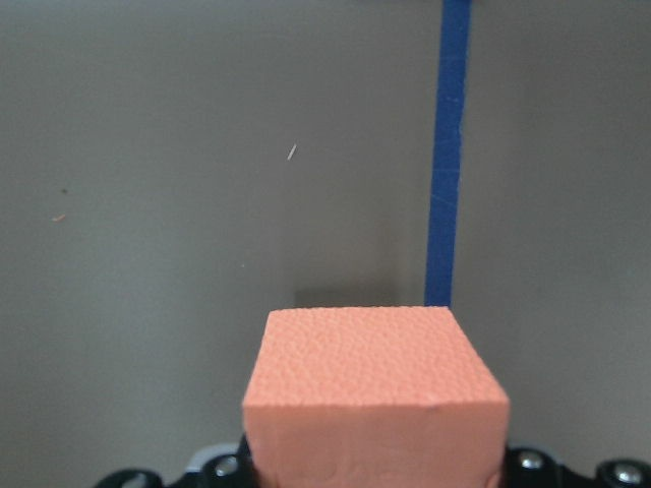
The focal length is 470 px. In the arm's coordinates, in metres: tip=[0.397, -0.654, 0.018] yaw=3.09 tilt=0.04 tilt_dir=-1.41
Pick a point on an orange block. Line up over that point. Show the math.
Orange block: pixel (373, 397)
Where the gripper would land: (359, 393)
Gap right in the image ≈ 0.000 m
Gap up in the image ≈ 0.027 m
Image right, in the arm's axes = (cos(yaw), sin(yaw)) = (cos(3.09), sin(3.09)) = (-0.999, 0.052)
Image up, in the arm's axes = (-sin(yaw), cos(yaw)) = (-0.052, -0.999)
Move = gap right × image right + gap up × image up = 0.000 × (-0.999, 0.052) + 0.027 × (-0.052, -0.999) = (-0.001, -0.027) m
Goal = tip + move = (0.397, -0.654) + (-0.001, -0.027) = (0.396, -0.681) m
Distance to move = √((-0.001)² + (-0.027)²) = 0.027 m
Already lined up (within 0.02 m)? 0.027 ≥ 0.02, so no
